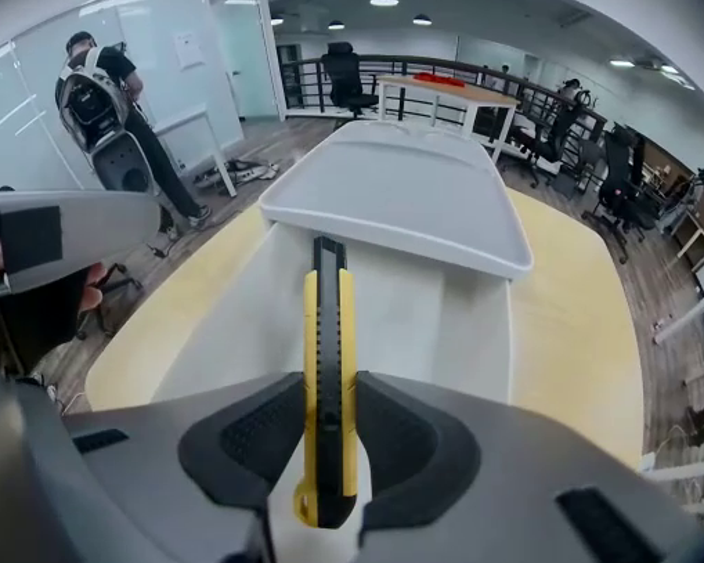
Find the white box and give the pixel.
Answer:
(422, 314)

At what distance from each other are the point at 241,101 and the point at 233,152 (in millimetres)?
1648

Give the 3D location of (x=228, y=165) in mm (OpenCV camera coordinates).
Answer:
(-1188, -1141, 1666)

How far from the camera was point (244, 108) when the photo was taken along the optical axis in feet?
9.07

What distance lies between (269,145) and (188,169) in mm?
1040

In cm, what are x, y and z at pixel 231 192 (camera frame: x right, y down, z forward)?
(-97.7, -72.7, 146.0)

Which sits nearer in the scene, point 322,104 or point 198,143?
point 198,143

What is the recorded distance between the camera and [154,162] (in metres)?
0.80

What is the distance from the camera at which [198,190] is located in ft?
5.32

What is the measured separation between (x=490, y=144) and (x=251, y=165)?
2806 mm

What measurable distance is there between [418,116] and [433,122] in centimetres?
58.6

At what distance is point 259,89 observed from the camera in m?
2.45

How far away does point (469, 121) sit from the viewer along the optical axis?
108.6 centimetres

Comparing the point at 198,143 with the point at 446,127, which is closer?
the point at 198,143

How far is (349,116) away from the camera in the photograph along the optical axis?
2.62m

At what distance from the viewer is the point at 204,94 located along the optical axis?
160.9 cm

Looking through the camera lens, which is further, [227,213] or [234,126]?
[234,126]

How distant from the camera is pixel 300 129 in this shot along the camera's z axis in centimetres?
250.4
